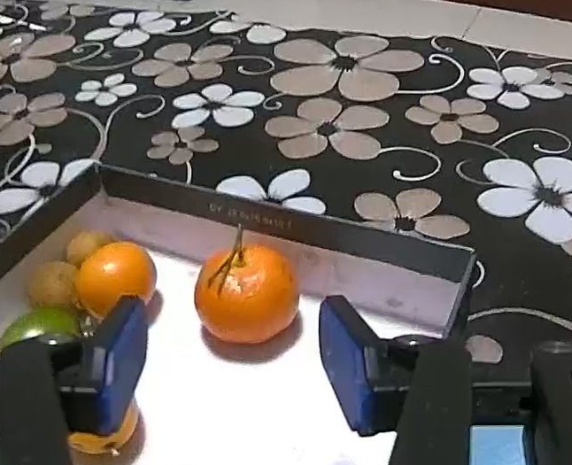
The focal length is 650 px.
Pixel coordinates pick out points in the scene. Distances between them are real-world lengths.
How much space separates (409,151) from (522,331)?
13.6 centimetres

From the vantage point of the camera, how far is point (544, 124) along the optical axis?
0.366 metres

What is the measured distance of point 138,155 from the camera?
1.222ft

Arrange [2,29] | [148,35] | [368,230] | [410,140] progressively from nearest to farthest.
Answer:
[368,230] → [410,140] → [148,35] → [2,29]

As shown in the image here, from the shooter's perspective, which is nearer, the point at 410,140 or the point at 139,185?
the point at 139,185

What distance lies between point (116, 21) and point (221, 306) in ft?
1.264

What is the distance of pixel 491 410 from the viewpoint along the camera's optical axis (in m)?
0.091

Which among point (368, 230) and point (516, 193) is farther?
point (516, 193)

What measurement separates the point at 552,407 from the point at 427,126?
31.6 cm

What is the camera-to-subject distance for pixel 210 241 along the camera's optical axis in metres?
0.279

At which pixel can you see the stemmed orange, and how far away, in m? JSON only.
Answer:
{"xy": [246, 295], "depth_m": 0.236}

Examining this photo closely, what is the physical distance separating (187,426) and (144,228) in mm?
101

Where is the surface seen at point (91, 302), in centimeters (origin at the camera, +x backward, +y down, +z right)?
(-25.1, 2.9, -7.6)

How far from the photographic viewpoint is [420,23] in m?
1.588

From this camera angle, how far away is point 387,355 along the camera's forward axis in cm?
10.6

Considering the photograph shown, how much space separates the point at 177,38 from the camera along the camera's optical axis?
497 millimetres

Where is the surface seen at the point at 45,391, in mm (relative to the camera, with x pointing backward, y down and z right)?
(-81, 22, -31)

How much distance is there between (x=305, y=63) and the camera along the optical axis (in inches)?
17.61
